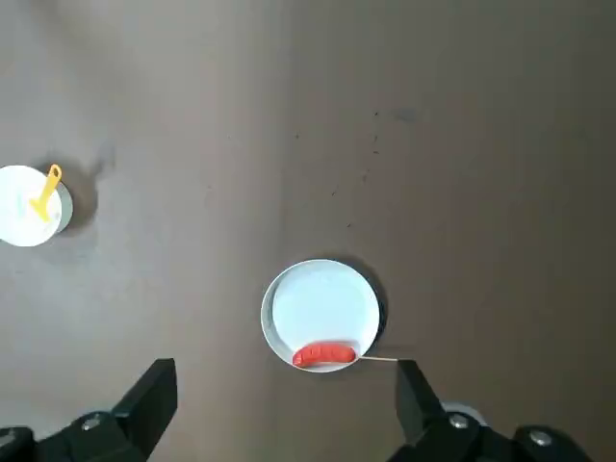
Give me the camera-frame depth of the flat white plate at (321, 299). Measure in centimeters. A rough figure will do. ~59 cm.
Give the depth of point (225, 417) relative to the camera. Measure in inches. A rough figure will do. ~25 in.
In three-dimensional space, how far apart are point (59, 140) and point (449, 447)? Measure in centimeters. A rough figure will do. ~67 cm.
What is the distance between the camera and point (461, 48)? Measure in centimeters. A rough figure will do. ~54 cm.
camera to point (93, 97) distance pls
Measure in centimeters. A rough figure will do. ~56 cm.
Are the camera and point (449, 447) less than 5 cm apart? Nope.
